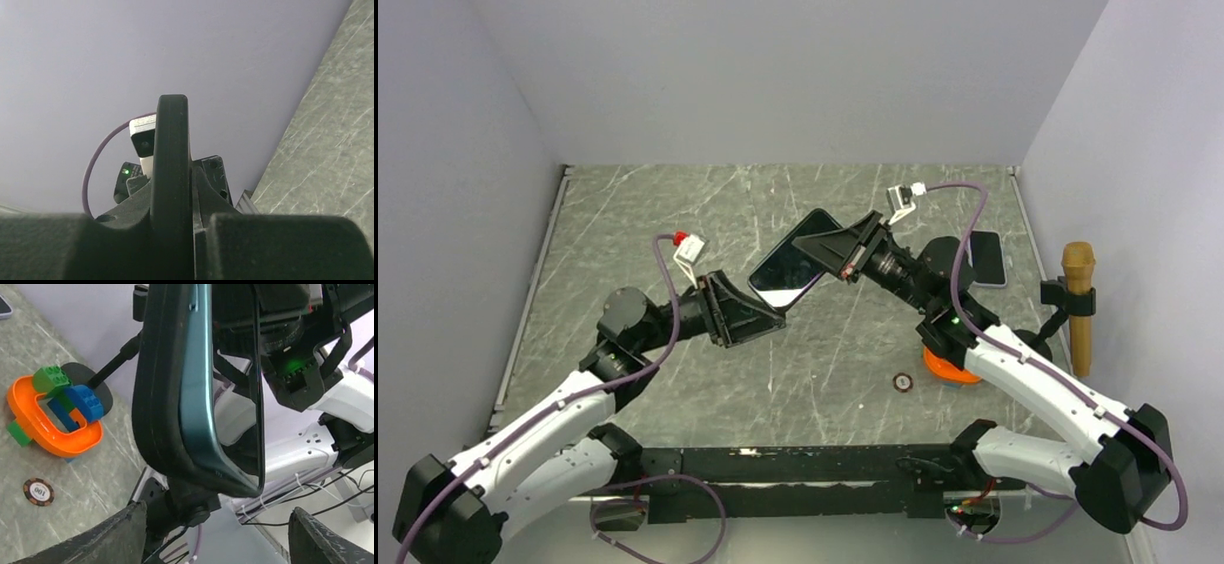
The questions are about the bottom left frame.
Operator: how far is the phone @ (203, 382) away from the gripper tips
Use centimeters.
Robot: Looks like 8.1 cm.
